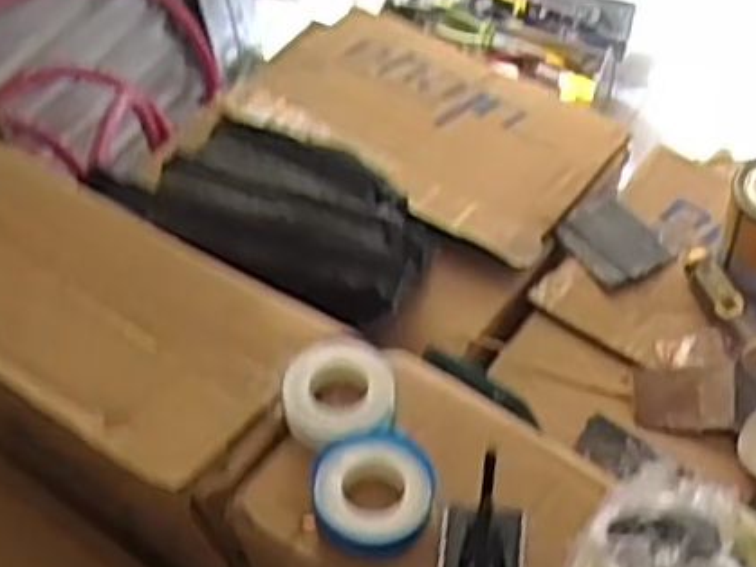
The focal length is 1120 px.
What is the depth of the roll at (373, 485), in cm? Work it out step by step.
Endpoints: (373, 432), (373, 559)
Actual span ≈ 7.4 cm
Span in the image = 559 - 432 = 127 px
Distance from the camera = focal length · actual span / span in the image = 1120 · 7.4 / 127 = 65.3 cm
